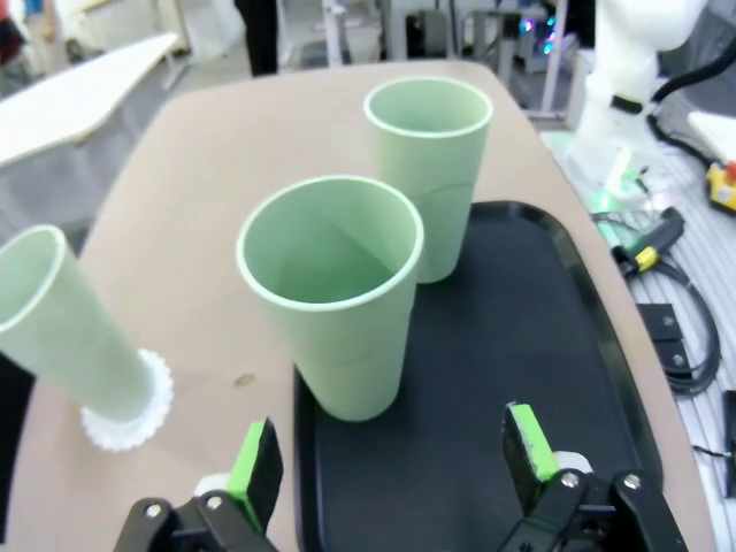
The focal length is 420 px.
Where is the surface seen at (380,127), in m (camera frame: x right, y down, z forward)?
(0.009, -0.097, 0.248)

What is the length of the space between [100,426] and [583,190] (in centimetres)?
75.3

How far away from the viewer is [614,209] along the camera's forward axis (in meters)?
0.619

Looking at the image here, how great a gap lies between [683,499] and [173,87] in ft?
11.752

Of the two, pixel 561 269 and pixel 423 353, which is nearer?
pixel 423 353

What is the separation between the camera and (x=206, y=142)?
557mm

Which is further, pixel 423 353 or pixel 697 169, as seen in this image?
pixel 697 169

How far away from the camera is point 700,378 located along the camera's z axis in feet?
1.351

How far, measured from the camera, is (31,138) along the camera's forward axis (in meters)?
0.742

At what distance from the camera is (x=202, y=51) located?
313.5 cm

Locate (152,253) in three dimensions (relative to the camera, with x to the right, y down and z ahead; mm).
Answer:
(-236, -34, 423)

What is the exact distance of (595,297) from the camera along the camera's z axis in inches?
13.11

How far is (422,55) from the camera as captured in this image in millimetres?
2080

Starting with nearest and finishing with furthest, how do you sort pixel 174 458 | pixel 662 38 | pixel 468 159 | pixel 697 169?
pixel 468 159 < pixel 174 458 < pixel 662 38 < pixel 697 169

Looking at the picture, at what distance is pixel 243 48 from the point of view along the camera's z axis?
3200 millimetres

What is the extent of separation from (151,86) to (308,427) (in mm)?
3568

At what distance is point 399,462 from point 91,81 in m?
1.236

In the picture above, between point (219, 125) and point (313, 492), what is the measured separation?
0.534m

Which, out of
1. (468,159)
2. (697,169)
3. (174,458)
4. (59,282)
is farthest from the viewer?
(697,169)

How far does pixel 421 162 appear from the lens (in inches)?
10.09

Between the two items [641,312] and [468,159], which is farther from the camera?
[641,312]

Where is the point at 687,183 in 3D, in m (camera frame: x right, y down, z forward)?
(0.661, -0.207, 0.667)

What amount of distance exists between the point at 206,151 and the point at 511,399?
1.624 feet
